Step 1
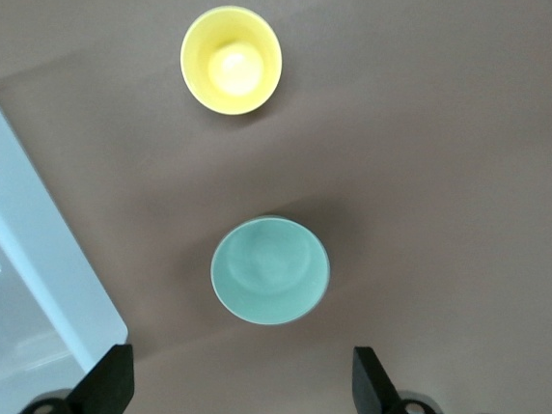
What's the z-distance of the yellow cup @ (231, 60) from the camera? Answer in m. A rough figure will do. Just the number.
0.34
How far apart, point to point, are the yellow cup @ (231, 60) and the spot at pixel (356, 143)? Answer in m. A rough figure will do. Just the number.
0.15
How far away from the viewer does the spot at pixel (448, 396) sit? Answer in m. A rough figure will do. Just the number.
0.50
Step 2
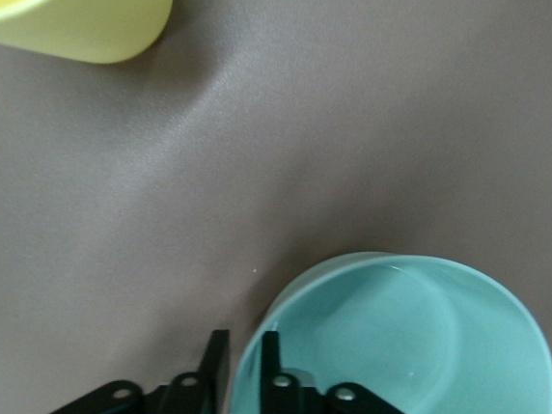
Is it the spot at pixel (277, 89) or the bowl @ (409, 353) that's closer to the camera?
spot at pixel (277, 89)
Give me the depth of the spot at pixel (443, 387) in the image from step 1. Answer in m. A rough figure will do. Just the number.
0.49
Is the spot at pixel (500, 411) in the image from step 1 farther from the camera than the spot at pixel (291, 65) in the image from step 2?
yes
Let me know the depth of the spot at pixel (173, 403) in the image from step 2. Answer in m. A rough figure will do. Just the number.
0.10
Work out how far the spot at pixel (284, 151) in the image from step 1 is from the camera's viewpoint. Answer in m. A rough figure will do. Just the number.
0.39
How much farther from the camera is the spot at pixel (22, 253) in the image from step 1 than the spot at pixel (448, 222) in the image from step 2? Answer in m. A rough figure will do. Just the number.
0.14
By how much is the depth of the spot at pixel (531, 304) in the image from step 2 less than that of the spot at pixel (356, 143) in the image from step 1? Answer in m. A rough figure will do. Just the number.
0.22
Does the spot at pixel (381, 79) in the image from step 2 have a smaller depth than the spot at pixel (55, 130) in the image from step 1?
yes
